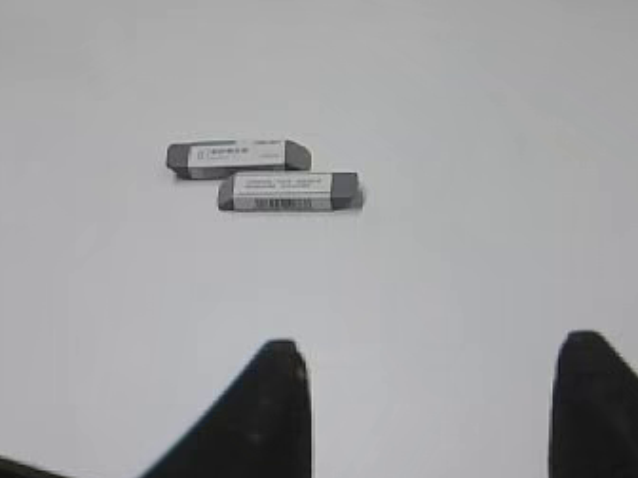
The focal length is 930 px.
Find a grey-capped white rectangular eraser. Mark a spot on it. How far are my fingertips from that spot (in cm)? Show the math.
Where the fingertips would meet: at (435, 412), depth ≈ 12.1 cm
Grey-capped white rectangular eraser: at (194, 158), depth ≈ 42.6 cm
Forward = object depth - fingertip depth = 42.6 - 12.1 = 30.5 cm
Right of the fingertips ≈ -11.3 cm
Down from the fingertips ≈ -5.2 cm
Total distance = √(forward² + right² + down²) = √(30.5² + (-11.3)² + (-5.2)²) = 32.9 cm
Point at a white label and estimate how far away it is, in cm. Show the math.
Location: (243, 156)
Opposite edges: (188, 156), (283, 153)
Size in pixels = √((283 - 188)² + (156 - 153)²) = 95 px
True size ≈ 4.3 cm
Depth = focal length × true size / size in pixels = 930 × 4.3 / 95 = 42.1 cm
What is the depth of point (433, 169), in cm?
43.2
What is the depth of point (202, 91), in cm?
46.3
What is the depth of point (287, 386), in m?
0.103
